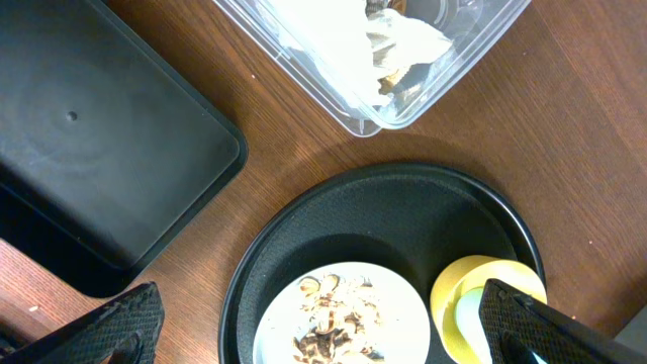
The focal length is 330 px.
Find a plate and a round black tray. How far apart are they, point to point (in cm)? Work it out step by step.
Plate: pixel (402, 348), depth: about 36.5 cm
Round black tray: pixel (405, 216), depth: about 34.8 cm
Gap in the image plane: about 14.9 cm
Depth gap = 36.5 - 34.8 = 1.7 cm
Total distance = sqrt(gap in the image plane^2 + depth gap^2) = sqrt(14.9^2 + 1.7^2) = 15.0 cm
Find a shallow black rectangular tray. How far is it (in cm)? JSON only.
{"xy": [122, 150], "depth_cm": 29.1}
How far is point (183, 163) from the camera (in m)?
0.302
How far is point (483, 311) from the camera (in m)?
0.094
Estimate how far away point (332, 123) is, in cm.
32.4
